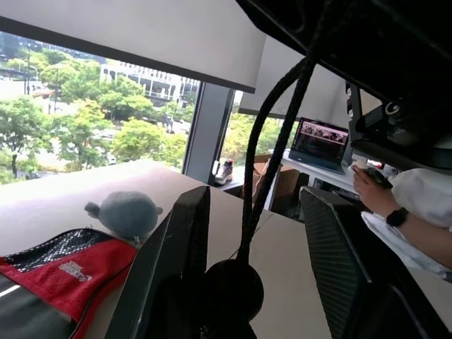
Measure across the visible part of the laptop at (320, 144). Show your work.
True size ≈ 18.6 cm
Edges: (294, 137), (344, 151)
Size in the image = √((344 - 294)² + (151 - 137)²) = 52 px
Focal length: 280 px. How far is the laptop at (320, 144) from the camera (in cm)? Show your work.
Distance = focal length × true size / size in the image = 280 × 18.6 / 52 = 100.2 cm
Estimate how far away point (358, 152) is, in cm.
13.0
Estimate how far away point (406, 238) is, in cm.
69.7
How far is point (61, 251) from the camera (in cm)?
31.1
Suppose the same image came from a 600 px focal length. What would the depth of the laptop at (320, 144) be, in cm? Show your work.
Distance = focal length × true size / size in the image = 600 × 18.6 / 52 = 214.6 cm
